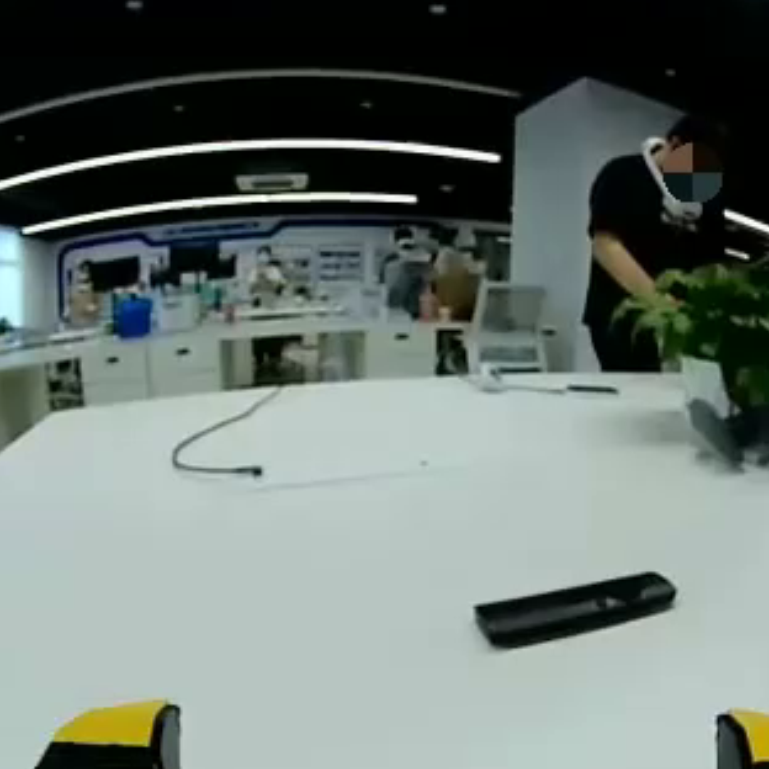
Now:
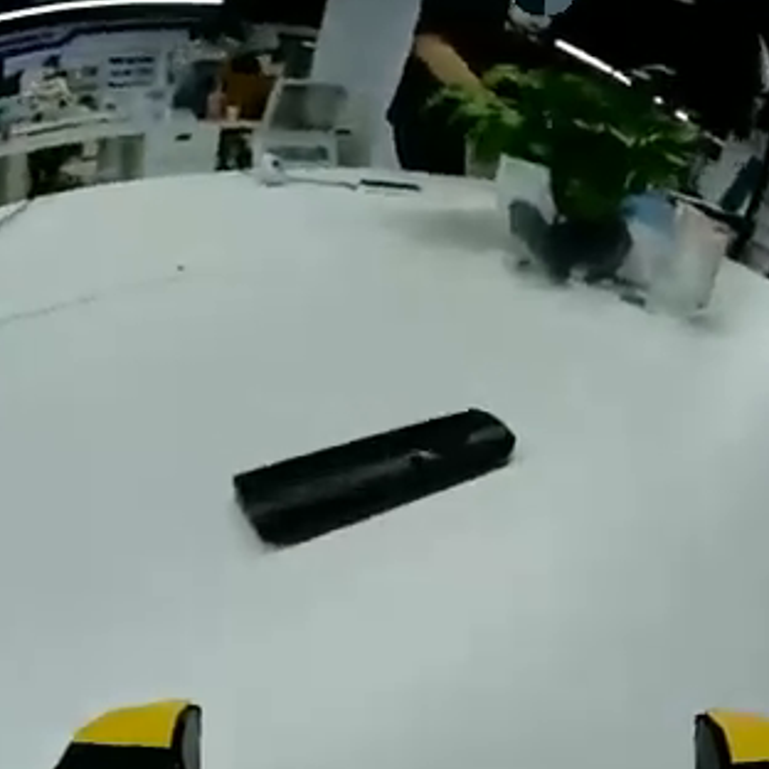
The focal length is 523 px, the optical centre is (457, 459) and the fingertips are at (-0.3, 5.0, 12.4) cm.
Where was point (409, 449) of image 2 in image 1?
[600, 596]
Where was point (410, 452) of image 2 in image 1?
[600, 598]
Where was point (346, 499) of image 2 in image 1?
[553, 625]
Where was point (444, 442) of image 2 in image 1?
[626, 593]
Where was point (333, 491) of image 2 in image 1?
[545, 620]
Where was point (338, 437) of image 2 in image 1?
[549, 587]
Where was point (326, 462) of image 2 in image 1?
[540, 601]
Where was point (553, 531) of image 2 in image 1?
[700, 654]
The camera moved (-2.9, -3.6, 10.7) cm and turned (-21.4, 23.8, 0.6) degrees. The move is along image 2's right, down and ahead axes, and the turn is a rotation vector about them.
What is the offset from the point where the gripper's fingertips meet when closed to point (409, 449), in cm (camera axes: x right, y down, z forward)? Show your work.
In image 1: (600, 596)
Lens distortion: too large to triangulate
Depth ≈ 26.1 cm
Right of the camera = (x − centre x) × depth / focal length = (409 − 457) × 26.1 / 523 = -2.4 cm
Down from the camera = (y − centre y) × depth / focal length = (449 − 459) × 26.1 / 523 = -0.5 cm
Offset = (right, down, depth) − fingertips = (-2.4, -0.5, 26.1) − (-0.3, 5.0, 12.4) = (-2.1, -5.5, 13.7) cm
Between the fingers? no
